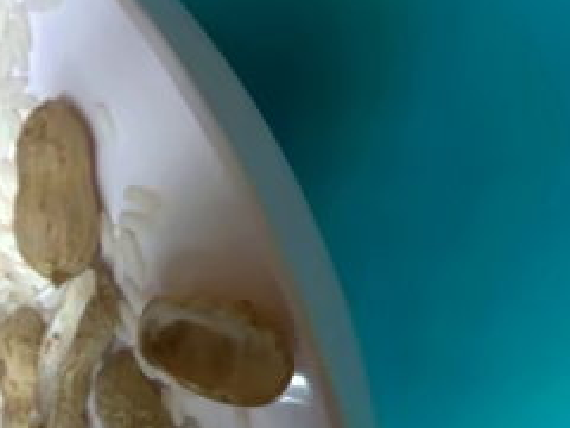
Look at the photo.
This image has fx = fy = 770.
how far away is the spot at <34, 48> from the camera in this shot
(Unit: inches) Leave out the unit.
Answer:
4.6
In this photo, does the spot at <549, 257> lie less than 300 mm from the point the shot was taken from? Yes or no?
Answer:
yes
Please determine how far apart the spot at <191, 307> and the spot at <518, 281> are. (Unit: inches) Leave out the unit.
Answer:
3.5
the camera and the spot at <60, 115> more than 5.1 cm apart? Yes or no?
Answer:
yes
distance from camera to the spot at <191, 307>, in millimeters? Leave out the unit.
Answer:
120
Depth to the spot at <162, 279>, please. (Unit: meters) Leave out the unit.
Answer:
0.121
